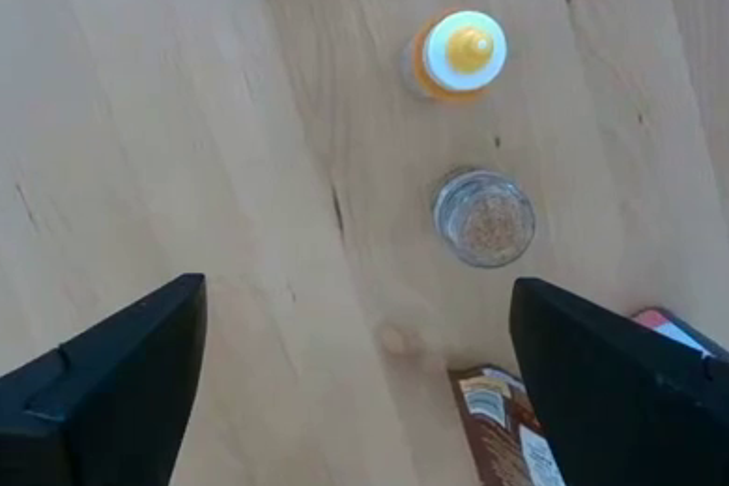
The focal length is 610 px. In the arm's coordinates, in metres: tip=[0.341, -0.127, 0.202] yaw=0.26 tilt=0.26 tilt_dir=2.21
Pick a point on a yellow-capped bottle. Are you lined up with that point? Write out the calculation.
Yellow-capped bottle: pixel (462, 53)
Spot straight below the gripper: (361, 190)
Gap right in the picture ~ 0.035 m
Gap up in the picture ~ 0.057 m
Picture right, in the arm's axes = (cos(yaw), sin(yaw)) = (cos(0.26), sin(0.26)) = (0.966, 0.257)
Picture up, in the arm's axes = (-sin(yaw), cos(yaw)) = (-0.257, 0.966)
Move = gap right * picture right + gap up * picture up = 0.035 * (0.966, 0.257) + 0.057 * (-0.257, 0.966) = (0.019, 0.064) m
New position = tip + move = (0.341, -0.127) + (0.019, 0.064) = (0.360, -0.063) m
Length of the move = sqrt(0.019**2 + 0.064**2) = 0.067 m
Lined up (within 0.02 m)? 0.067 >= 0.02, so no
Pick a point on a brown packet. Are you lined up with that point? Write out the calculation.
Brown packet: pixel (518, 451)
Spot straight below the gripper: (361, 190)
Gap right in the picture ~ 0.070 m
Gap up in the picture ~ -0.109 m
Picture right, in the arm's axes = (cos(yaw), sin(yaw)) = (cos(0.26), sin(0.26)) = (0.966, 0.257)
Picture up, in the arm's axes = (-sin(yaw), cos(yaw)) = (-0.257, 0.966)
Move = gap right * picture right + gap up * picture up = 0.070 * (0.966, 0.257) + (-0.109) * (-0.257, 0.966) = (0.096, -0.087) m
New position = tip + move = (0.341, -0.127) + (0.096, -0.087) = (0.437, -0.214) m
Length of the move = sqrt(0.096**2 + (-0.087)**2) = 0.130 m
Lined up (within 0.02 m)? 0.130 >= 0.02, so no
